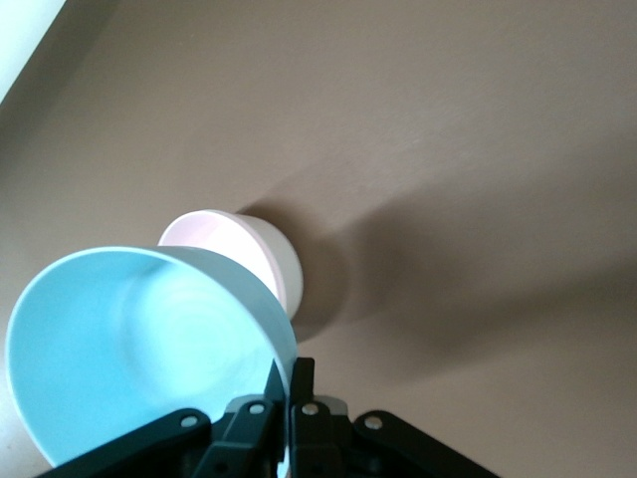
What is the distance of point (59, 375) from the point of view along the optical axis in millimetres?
158

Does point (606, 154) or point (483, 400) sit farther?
point (483, 400)

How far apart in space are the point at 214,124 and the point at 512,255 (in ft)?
0.793

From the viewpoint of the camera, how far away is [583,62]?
19.9cm

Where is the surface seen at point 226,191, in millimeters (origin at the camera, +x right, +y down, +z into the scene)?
(-78, -41, 320)

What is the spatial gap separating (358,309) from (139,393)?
153 mm

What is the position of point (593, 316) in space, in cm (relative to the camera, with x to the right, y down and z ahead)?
(15.4, 4.3, 21.6)

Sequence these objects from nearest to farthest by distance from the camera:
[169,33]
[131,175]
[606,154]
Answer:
[606,154], [169,33], [131,175]

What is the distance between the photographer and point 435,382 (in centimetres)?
26.5

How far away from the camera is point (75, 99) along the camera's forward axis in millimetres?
388

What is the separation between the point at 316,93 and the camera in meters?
0.269

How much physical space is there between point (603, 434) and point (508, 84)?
21.1 cm

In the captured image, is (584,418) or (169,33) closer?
(584,418)

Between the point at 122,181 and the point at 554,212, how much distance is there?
1.202 feet

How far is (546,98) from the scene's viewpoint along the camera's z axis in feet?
0.684

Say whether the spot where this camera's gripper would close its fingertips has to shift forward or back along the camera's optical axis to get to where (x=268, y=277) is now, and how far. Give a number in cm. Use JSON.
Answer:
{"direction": "forward", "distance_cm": 11.4}

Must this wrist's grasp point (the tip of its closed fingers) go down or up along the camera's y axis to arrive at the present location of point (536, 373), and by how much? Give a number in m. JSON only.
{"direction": "down", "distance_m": 0.022}

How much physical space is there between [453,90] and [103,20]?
326mm

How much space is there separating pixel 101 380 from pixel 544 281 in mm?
239

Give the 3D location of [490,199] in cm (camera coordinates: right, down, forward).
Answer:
(10.1, -2.5, 23.0)

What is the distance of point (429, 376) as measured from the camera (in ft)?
0.874

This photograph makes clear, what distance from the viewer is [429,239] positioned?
0.251 m

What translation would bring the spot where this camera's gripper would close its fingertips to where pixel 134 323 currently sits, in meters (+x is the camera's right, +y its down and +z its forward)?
(-0.077, -0.021, 0.016)

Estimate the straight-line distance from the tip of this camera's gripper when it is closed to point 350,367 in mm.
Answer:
140

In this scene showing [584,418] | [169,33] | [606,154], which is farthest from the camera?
[169,33]

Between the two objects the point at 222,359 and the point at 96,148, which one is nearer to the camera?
the point at 222,359

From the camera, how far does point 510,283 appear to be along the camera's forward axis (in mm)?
233
